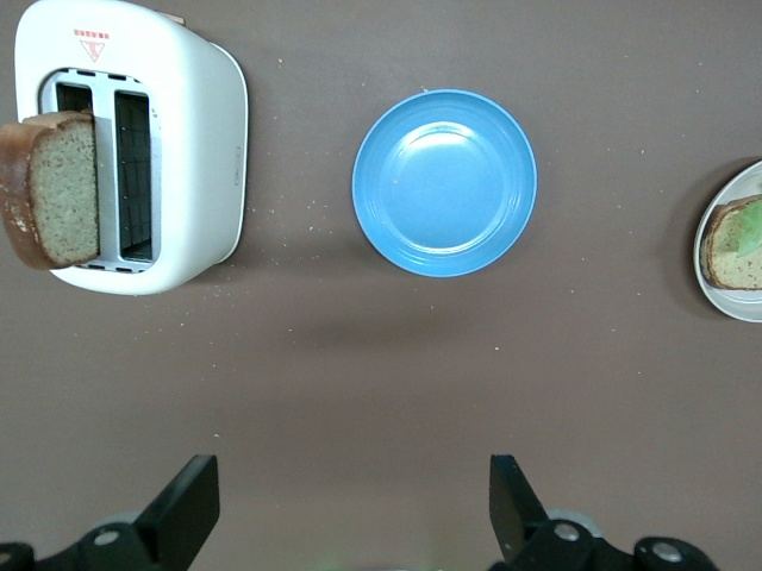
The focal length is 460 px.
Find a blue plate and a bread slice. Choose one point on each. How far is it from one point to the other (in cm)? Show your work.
Blue plate: at (445, 175), depth ≈ 50.8 cm
Bread slice: at (49, 187), depth ≈ 30.4 cm
Gap in the image plane ≈ 29.6 cm
Depth gap = 50.8 − 30.4 = 20.4 cm
Distance = √(gap in the image plane² + depth gap²) = √(29.6² + 20.4²) = 35.9 cm
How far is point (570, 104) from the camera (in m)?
0.50
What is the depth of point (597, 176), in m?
0.52
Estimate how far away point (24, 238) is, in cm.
29.6
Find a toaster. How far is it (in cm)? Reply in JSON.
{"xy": [162, 89], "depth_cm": 33.7}
